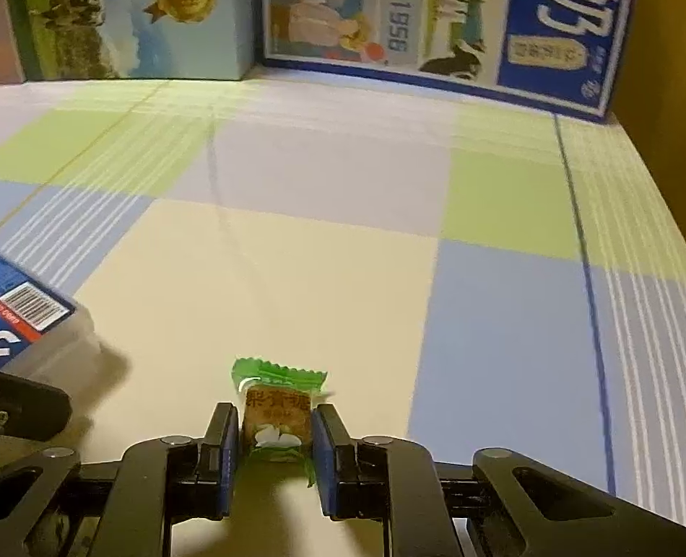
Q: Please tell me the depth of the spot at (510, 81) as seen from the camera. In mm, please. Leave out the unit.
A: 376
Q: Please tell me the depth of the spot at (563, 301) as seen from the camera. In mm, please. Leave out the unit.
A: 228
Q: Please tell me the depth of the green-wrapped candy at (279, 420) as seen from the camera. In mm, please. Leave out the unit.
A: 144
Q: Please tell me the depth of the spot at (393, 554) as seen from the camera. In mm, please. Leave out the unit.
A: 62
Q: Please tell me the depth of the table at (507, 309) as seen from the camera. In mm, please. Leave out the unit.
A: 221
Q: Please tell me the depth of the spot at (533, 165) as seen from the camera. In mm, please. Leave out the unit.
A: 316
